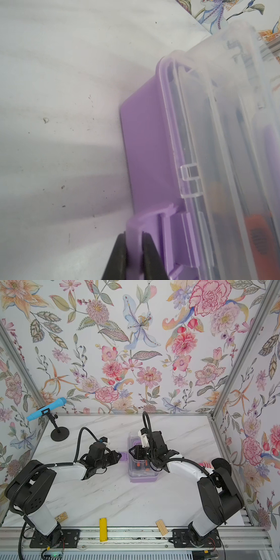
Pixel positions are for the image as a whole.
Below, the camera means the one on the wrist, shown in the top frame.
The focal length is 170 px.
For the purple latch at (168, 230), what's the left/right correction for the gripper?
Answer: Right 0.9 inches.
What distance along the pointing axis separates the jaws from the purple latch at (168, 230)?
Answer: Roughly 0.7 inches.
